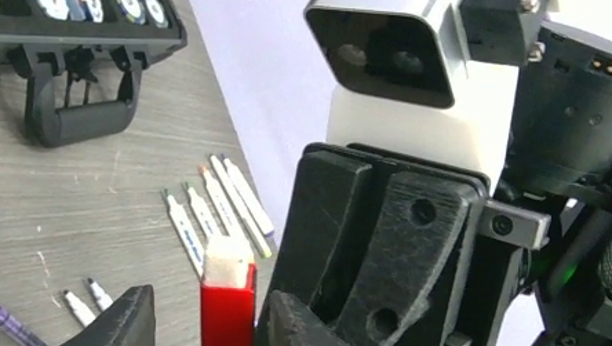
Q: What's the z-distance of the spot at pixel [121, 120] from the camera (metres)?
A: 0.482 metres.
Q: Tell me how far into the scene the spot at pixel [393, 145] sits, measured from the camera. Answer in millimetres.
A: 194 millimetres.
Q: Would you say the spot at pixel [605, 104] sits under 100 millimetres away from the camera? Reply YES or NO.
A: NO.
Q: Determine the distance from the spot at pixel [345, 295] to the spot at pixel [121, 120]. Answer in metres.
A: 0.350 metres.
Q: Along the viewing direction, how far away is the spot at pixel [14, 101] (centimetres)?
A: 40.2 centimetres.
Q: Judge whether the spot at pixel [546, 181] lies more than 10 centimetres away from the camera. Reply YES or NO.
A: YES.
